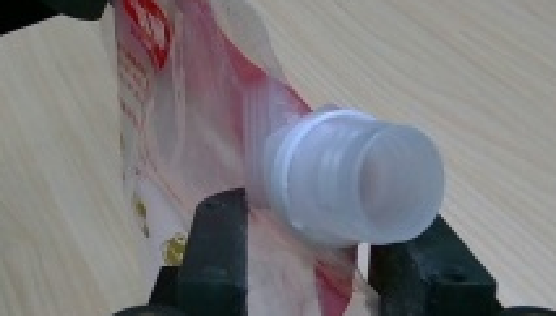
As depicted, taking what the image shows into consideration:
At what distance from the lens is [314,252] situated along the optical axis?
0.090m

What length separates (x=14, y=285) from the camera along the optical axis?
11.59 inches

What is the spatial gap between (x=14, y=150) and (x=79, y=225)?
3.29 inches

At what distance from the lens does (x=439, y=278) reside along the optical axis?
74 millimetres

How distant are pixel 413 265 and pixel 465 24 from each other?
1.314 feet

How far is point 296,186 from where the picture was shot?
0.276ft

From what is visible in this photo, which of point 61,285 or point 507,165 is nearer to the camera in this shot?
point 61,285

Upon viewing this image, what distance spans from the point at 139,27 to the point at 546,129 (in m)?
0.295

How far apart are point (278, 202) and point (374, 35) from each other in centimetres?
36.9

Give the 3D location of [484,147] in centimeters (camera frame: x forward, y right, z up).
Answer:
(35.6, 12.7, 0.6)

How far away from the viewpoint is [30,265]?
0.303 m

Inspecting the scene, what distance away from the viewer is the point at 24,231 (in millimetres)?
319

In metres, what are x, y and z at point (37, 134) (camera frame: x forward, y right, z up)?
(0.373, -0.160, 0.015)

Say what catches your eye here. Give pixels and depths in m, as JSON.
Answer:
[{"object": "white cap", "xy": [353, 178], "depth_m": 0.078}]

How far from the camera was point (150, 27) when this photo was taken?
0.504 ft

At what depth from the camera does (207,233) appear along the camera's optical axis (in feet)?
0.284

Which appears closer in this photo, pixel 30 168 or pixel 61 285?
pixel 61 285

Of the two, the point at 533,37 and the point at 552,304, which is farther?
the point at 533,37
